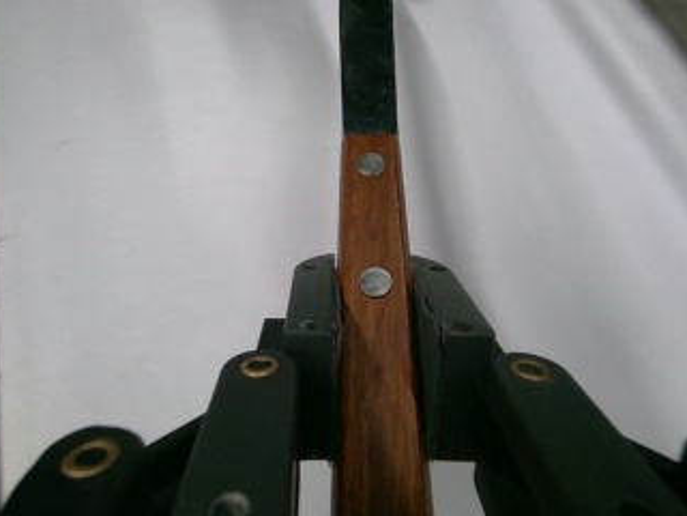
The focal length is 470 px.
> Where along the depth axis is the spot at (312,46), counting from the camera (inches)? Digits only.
7.3
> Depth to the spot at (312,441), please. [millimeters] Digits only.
73
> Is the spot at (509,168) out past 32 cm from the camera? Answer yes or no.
No.
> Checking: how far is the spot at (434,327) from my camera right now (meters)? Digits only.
0.074
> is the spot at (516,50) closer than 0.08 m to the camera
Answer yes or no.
No.
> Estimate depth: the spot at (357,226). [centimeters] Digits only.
9.4
